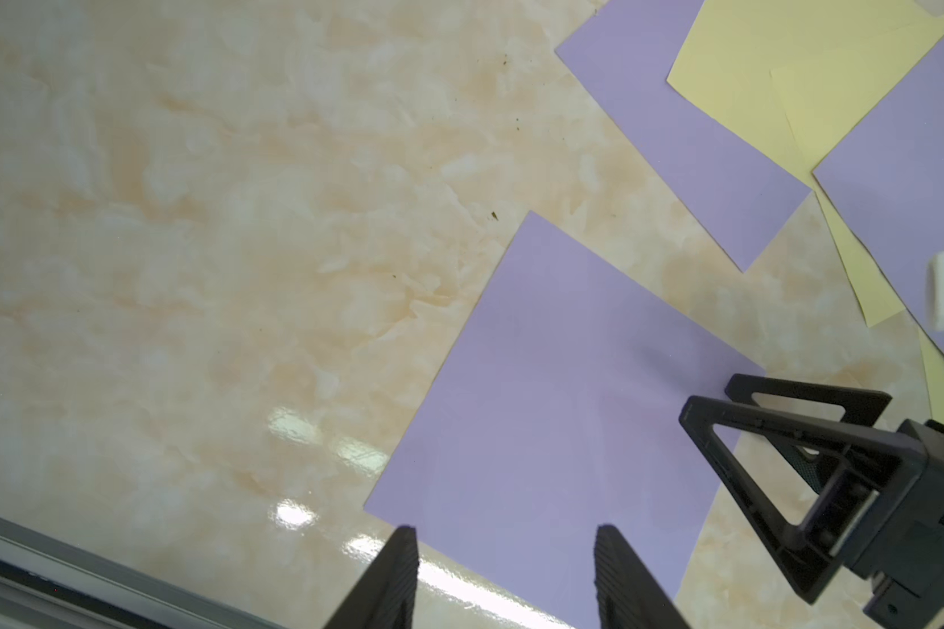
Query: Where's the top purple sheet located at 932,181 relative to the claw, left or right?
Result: Right.
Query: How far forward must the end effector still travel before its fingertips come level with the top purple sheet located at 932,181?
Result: 26.5cm.
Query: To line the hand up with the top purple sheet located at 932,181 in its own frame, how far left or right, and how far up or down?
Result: 34.4cm to the right, 5.1cm up.
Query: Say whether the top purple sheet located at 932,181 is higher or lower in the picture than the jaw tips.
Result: Higher.
